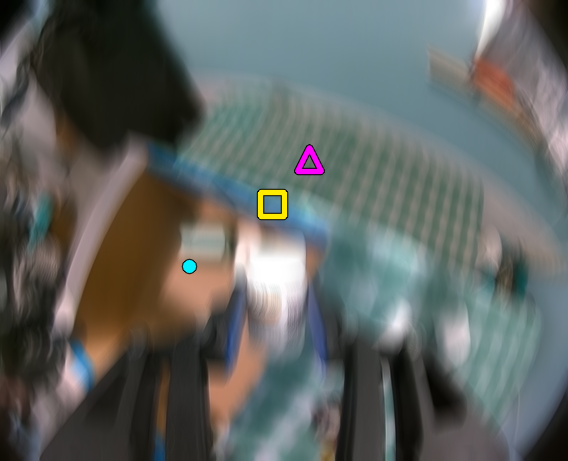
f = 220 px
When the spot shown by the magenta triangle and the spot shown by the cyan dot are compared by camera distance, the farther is the spot shown by the magenta triangle.
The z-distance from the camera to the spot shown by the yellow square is twenty-nine centimetres.
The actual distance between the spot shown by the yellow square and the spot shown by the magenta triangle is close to forty-six centimetres.
